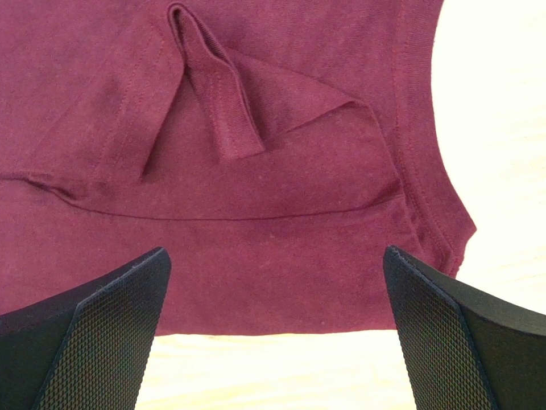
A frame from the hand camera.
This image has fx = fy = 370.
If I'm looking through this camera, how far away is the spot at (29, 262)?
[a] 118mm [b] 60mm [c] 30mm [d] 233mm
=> d
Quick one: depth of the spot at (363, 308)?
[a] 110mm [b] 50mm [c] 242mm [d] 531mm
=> c
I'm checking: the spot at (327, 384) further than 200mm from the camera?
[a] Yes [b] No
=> a
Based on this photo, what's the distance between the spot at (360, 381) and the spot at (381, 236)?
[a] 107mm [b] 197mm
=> a
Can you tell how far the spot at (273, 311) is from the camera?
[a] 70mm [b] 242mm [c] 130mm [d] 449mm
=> b
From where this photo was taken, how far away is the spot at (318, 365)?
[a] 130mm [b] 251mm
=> b
